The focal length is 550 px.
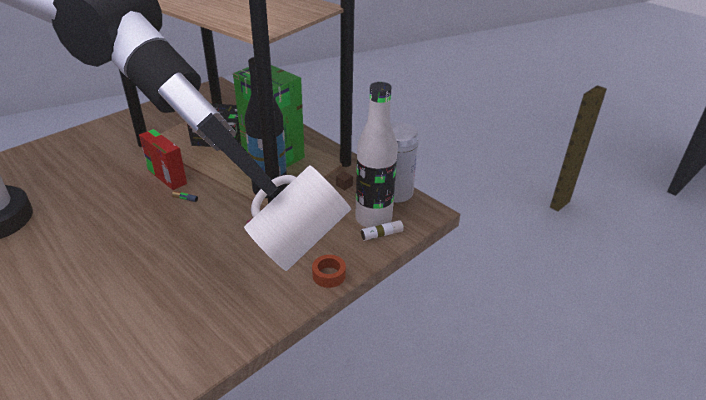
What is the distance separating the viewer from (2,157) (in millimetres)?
1015

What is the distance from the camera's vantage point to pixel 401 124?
2.913 feet

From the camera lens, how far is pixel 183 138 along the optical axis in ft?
3.508

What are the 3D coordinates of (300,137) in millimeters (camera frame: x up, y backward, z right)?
(111, -992, -94)

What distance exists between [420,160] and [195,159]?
67.52 inches

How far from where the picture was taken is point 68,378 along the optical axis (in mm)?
650

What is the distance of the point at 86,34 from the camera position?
610 millimetres

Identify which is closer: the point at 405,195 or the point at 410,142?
the point at 410,142

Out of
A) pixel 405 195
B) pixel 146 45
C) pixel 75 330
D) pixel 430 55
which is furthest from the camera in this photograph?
pixel 430 55

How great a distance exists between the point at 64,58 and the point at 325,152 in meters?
2.400

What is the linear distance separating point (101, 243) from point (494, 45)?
11.153ft

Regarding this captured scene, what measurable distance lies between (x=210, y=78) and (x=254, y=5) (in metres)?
0.477

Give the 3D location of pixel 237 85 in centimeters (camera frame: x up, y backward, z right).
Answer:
(19.5, -94.1, -19.7)

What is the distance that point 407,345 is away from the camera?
1762 millimetres

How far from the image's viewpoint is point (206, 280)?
0.780 metres

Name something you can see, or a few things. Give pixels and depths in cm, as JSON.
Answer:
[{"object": "battery", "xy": [382, 230], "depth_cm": 84.9}]

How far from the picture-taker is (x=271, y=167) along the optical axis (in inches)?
32.74

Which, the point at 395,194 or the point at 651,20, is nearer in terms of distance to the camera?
the point at 395,194
